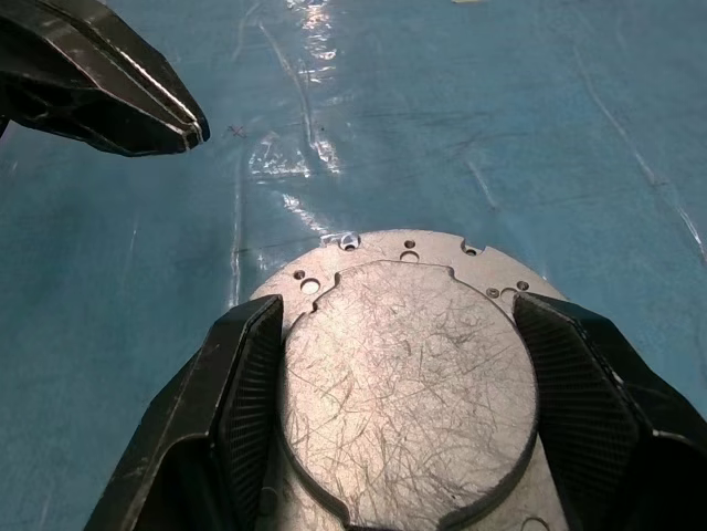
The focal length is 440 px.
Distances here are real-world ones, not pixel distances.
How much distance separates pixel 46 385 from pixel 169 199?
87mm

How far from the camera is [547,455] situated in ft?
0.27

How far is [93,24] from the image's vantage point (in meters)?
0.09

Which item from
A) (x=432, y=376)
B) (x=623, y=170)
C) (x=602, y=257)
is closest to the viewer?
(x=432, y=376)

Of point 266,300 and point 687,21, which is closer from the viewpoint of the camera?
point 266,300

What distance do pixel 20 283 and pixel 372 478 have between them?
0.557 ft

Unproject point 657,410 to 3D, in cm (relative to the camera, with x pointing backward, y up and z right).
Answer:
(-6.1, -2.0, 4.3)

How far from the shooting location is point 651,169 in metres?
0.18

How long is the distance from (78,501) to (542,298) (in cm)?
13.8

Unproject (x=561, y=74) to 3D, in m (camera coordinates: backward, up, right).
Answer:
(-0.226, 0.099, 0.110)

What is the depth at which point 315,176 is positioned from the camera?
194 mm

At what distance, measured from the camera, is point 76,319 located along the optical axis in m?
0.16

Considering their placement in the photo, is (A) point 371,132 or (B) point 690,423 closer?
(B) point 690,423

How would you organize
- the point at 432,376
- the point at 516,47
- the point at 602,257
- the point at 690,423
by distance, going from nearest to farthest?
1. the point at 690,423
2. the point at 432,376
3. the point at 602,257
4. the point at 516,47

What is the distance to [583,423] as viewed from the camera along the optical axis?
0.235 feet

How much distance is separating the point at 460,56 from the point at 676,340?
0.583 ft

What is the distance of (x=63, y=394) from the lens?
0.14 meters

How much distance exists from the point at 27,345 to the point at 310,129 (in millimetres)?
147

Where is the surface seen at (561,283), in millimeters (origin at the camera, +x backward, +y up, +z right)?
(-154, -7, 75)

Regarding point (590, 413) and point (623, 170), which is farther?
point (623, 170)

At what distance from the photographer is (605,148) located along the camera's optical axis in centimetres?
19.2

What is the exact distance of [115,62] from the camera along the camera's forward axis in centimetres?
9.2

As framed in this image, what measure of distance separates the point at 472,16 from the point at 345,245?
0.22 meters
